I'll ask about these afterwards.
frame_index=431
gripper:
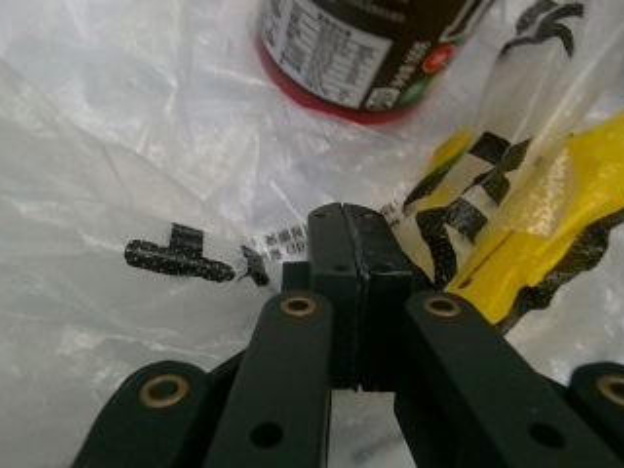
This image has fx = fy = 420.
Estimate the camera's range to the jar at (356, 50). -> 111mm
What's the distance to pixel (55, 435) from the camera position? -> 84mm
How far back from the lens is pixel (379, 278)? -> 81mm
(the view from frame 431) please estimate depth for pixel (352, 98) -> 126mm
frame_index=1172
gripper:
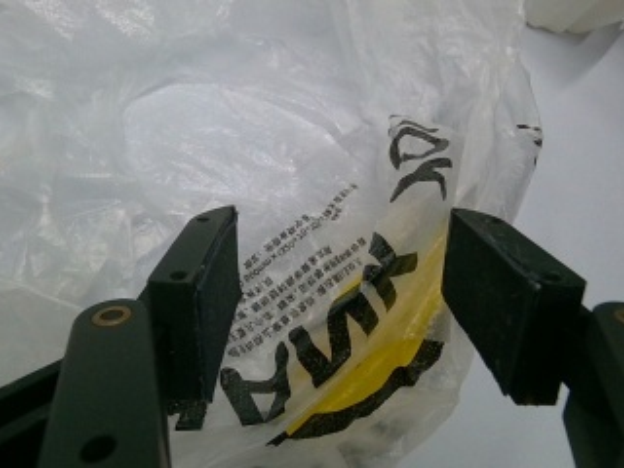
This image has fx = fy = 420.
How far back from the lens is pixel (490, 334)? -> 85mm
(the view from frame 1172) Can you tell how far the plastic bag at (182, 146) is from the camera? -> 175mm
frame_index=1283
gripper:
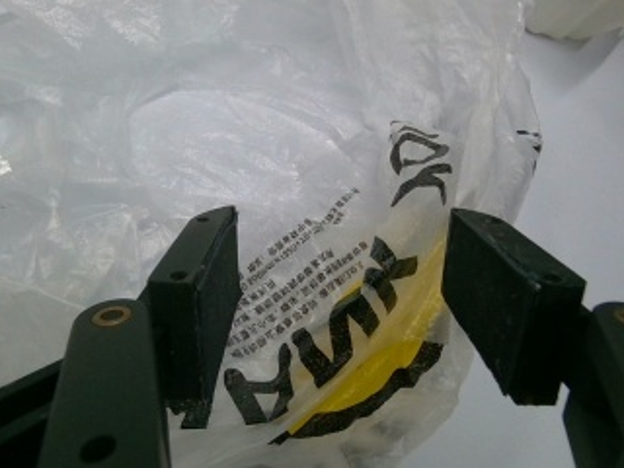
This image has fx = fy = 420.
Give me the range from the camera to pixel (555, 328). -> 74mm
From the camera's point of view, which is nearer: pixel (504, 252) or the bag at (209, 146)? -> pixel (504, 252)
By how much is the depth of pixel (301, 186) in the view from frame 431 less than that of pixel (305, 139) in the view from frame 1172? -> 72mm
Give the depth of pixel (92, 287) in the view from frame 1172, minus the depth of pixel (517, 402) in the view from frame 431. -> 75mm
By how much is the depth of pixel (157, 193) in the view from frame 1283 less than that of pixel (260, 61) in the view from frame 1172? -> 53mm
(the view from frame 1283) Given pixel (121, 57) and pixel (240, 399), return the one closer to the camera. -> pixel (240, 399)
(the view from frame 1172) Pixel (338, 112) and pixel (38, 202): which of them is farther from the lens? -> pixel (338, 112)
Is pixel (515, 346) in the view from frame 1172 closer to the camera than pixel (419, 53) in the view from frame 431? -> yes
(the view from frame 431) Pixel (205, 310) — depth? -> 102mm
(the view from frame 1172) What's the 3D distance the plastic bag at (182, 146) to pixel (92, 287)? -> 72mm
